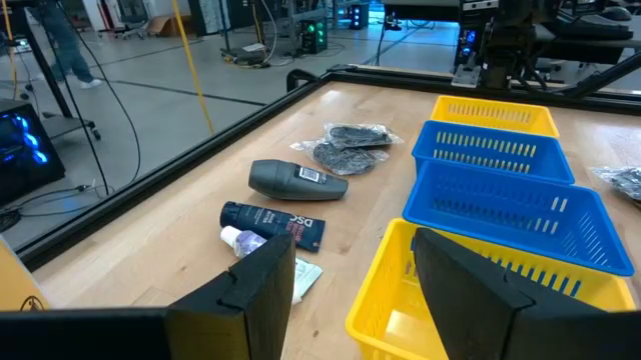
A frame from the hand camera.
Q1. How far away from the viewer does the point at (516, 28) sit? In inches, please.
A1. 23.4 in.

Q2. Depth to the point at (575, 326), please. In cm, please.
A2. 4.6 cm.

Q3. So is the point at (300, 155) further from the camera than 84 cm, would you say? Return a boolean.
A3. False

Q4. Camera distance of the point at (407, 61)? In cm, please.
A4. 424.7 cm.

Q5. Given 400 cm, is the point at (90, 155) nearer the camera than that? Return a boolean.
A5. True

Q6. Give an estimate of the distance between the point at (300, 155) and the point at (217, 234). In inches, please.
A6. 7.2 in.

